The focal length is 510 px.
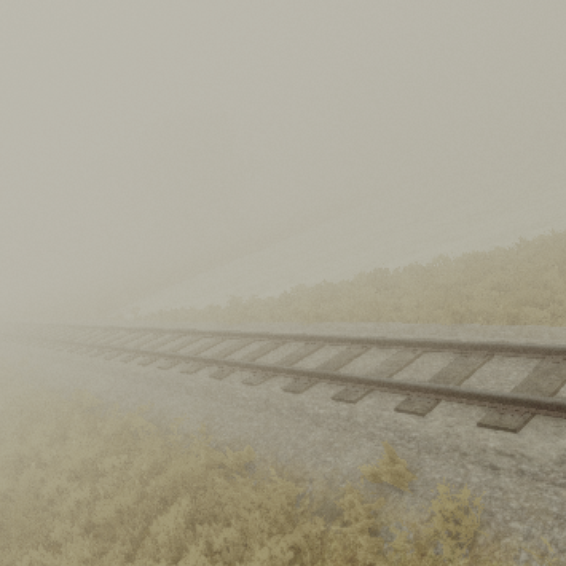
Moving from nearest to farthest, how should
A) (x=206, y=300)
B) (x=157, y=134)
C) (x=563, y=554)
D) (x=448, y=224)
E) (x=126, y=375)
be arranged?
(x=563, y=554) < (x=126, y=375) < (x=206, y=300) < (x=448, y=224) < (x=157, y=134)

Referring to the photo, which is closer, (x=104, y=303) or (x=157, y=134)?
(x=104, y=303)

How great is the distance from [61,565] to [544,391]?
261 inches

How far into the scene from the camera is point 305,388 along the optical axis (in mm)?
8956

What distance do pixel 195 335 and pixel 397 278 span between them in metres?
6.69

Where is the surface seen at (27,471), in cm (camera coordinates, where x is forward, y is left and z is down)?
(931, 487, 358)

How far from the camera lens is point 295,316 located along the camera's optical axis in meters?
14.8

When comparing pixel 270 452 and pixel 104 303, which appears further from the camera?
pixel 104 303

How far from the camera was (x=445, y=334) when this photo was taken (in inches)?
406

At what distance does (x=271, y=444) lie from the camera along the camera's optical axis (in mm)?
7750

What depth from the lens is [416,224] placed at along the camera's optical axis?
34718mm

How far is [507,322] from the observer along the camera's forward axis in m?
10.1

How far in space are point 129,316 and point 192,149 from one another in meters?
33.8

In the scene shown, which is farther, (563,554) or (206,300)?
(206,300)

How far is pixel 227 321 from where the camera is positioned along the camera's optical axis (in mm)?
16177

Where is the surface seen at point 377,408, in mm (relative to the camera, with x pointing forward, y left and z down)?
(7608, -1352, 1856)

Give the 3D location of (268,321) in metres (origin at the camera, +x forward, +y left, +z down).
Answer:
(15.72, 0.49, 1.19)

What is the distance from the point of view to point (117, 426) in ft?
34.5

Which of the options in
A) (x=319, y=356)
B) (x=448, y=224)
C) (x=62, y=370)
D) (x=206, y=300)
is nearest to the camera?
(x=319, y=356)

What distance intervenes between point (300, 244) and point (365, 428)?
33.5 meters
